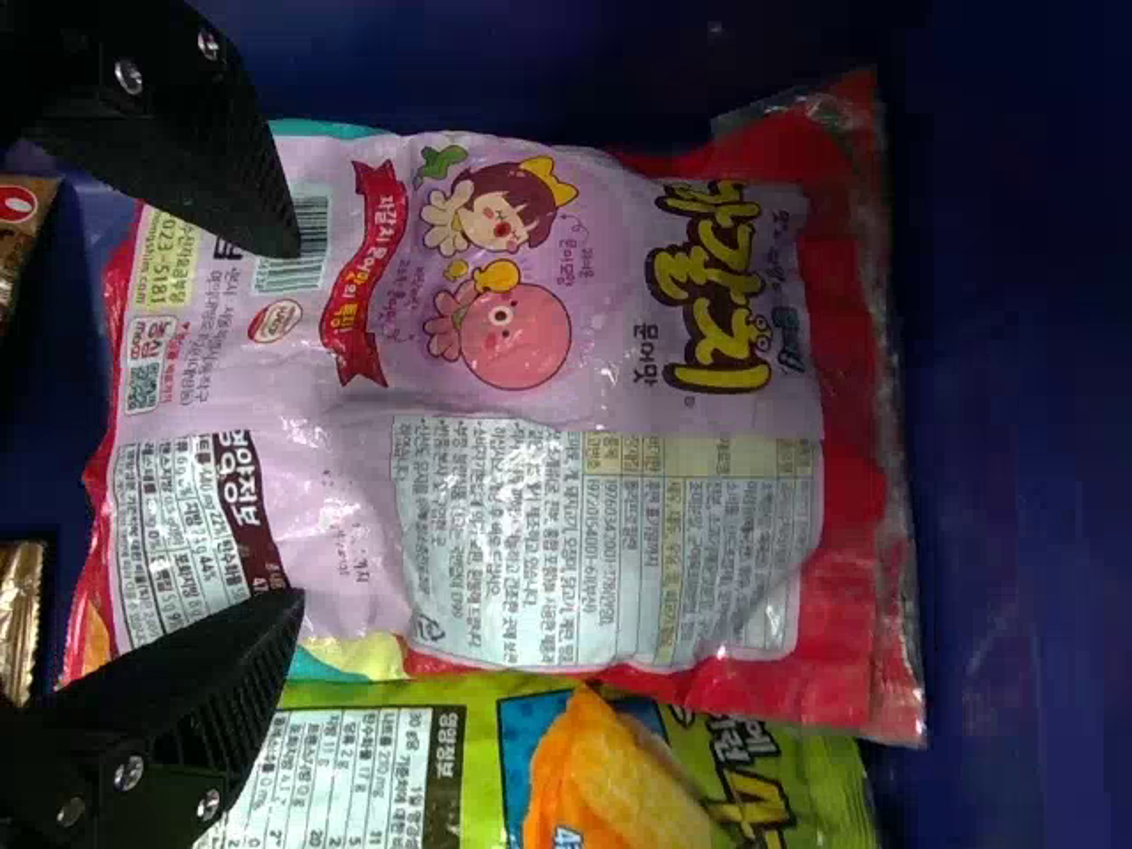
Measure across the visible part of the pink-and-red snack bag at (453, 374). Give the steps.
Physical span ≈ 19.9 cm
Edges: (114, 347), (897, 410)
Span in pixels = √((897 - 114)² + (410 - 347)²) = 786 px
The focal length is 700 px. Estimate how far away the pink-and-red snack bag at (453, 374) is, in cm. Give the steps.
Distance = focal length · physical span / span in pixels = 700 · 19.9 / 786 = 17.7 cm
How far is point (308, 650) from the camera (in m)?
0.176
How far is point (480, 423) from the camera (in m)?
0.162
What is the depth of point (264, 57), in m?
0.182
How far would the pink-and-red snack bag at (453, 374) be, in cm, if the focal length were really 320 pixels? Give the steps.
Distance = focal length · physical span / span in pixels = 320 · 19.9 / 786 = 8.1 cm
